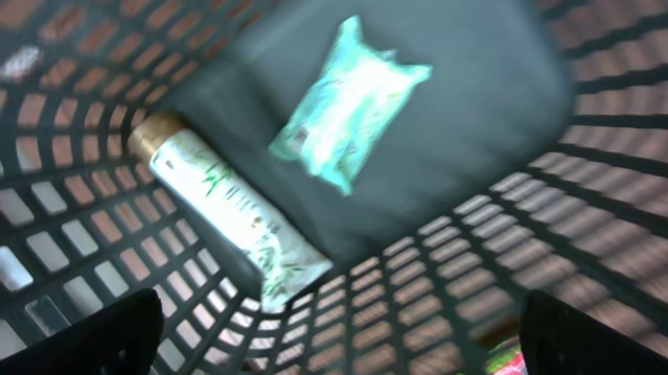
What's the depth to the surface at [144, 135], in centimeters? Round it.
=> 29 cm from the camera.
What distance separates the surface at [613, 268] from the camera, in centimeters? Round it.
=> Somewhere near 16 cm.
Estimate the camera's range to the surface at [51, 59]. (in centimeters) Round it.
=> I'd estimate 20 cm.
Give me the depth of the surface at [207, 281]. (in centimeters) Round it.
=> Estimated at 31 cm.
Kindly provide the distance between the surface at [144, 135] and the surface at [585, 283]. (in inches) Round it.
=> Roughly 13 in in a straight line.
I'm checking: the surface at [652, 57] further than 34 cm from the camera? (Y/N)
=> N
